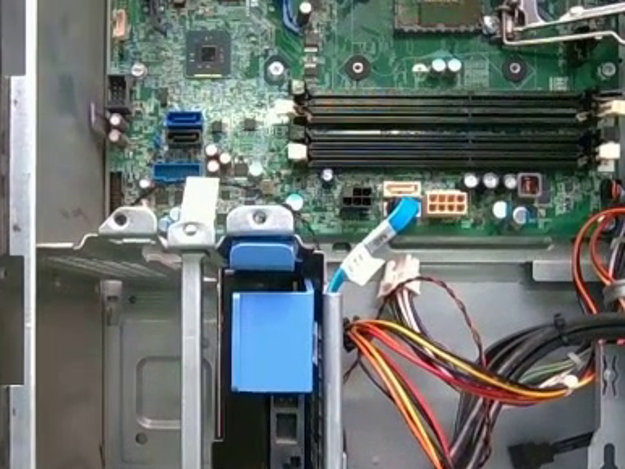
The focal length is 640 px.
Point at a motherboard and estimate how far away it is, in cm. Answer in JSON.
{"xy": [321, 65], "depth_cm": 30.6}
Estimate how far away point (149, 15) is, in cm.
30.5
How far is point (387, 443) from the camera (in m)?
0.32
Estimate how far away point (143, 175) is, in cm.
30.6
